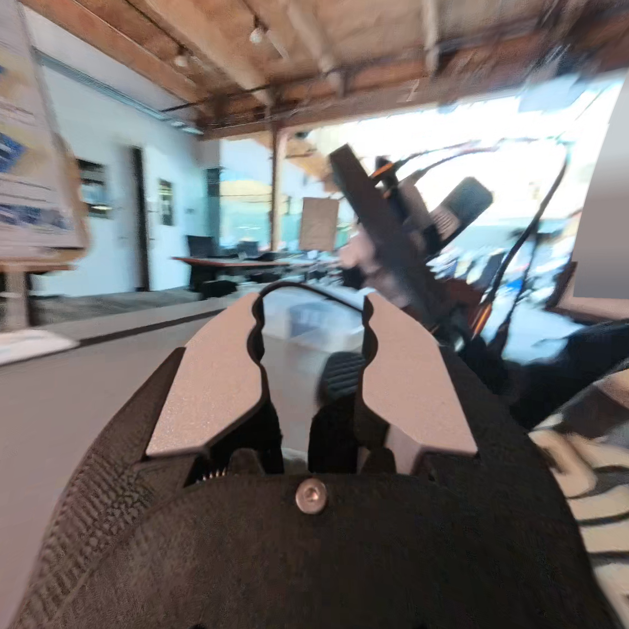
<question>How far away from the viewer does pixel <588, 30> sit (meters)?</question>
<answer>That's 2.72m.</answer>
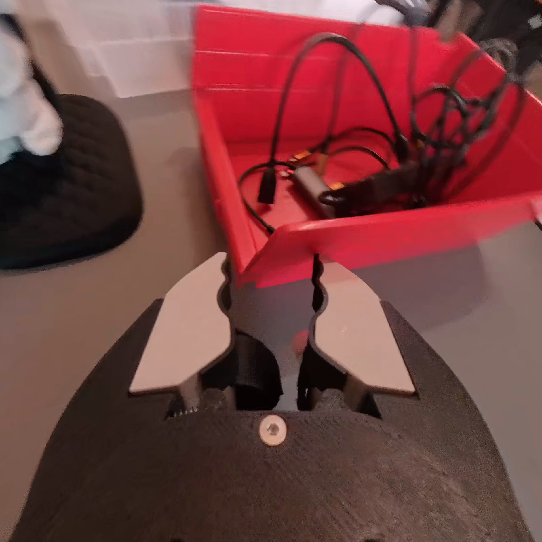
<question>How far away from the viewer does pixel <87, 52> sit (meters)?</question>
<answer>That's 0.22m.</answer>
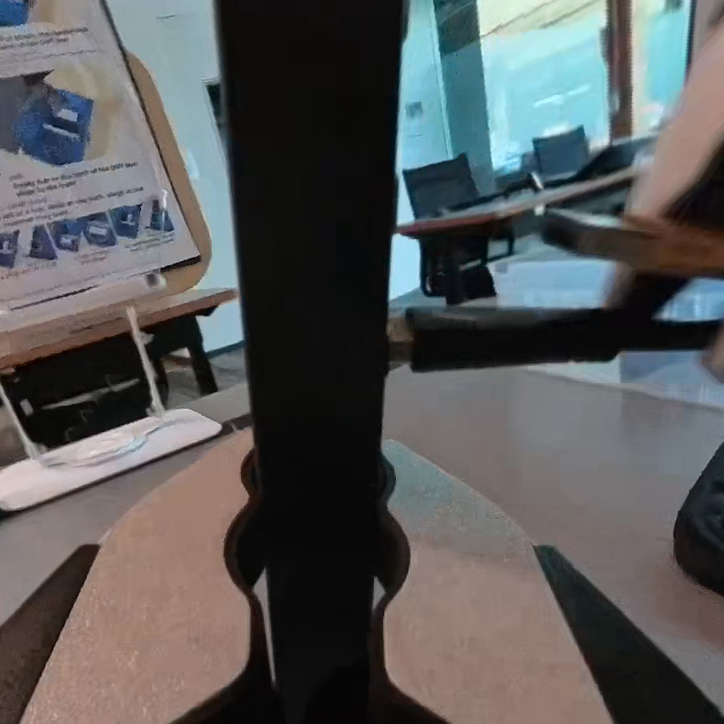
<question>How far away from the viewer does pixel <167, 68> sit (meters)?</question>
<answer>That's 4.70m.</answer>
